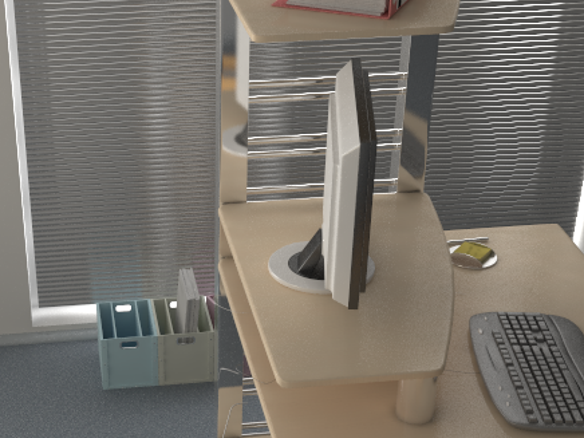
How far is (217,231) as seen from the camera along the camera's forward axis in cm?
314

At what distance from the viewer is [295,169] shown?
412 cm

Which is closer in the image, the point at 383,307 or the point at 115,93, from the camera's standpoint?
the point at 383,307

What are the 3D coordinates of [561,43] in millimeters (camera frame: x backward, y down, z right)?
(-4117, -572, 884)

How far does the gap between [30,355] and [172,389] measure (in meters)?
0.54

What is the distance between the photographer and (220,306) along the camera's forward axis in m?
3.21

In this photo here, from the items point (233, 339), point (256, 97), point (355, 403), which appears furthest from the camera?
point (233, 339)

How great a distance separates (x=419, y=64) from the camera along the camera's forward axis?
9.94 ft

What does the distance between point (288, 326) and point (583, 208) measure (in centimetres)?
218

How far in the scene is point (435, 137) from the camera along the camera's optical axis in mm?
4178

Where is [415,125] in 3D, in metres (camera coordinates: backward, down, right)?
(-3.10, -0.23, 0.31)

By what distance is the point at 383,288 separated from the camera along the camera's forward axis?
270 centimetres

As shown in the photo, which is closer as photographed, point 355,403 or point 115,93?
point 355,403

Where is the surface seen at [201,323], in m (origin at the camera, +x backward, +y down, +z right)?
(-4.09, 0.36, -0.31)

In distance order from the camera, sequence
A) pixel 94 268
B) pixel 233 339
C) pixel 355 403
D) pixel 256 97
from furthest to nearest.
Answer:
pixel 94 268 → pixel 233 339 → pixel 256 97 → pixel 355 403

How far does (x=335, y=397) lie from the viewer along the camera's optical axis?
2578mm

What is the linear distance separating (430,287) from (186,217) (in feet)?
5.13

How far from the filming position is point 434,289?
270cm

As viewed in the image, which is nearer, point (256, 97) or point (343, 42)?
point (256, 97)

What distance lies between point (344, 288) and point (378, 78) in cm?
74

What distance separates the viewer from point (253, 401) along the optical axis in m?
3.83

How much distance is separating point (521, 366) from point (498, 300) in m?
0.34

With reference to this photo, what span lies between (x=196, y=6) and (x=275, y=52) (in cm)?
30
